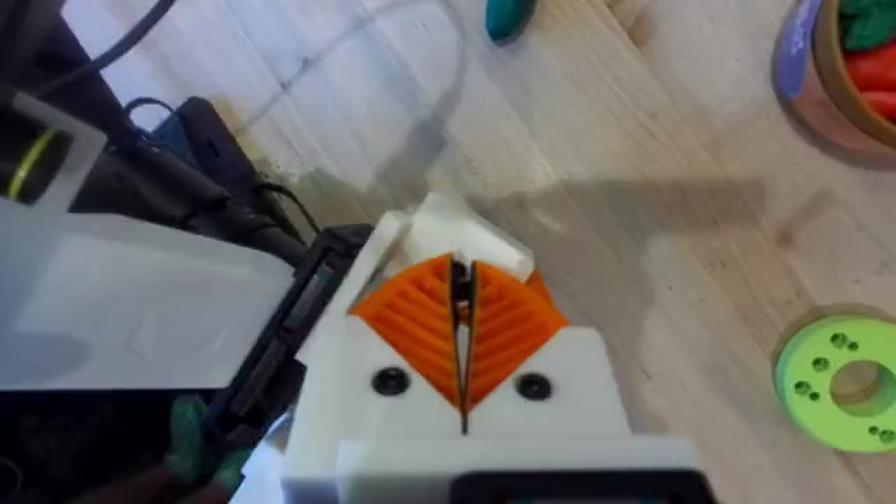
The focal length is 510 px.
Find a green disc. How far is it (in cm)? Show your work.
Location: (842, 340)
Edges: (835, 317), (835, 447)
Size in the image = 447 - 317 = 130 px
Real size ~ 8.5 cm
Distance = focal length * real size / size in the image = 510 * 8.5 / 130 = 33.3 cm
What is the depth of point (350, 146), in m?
0.400
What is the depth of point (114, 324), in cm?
15.9
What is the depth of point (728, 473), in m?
0.366
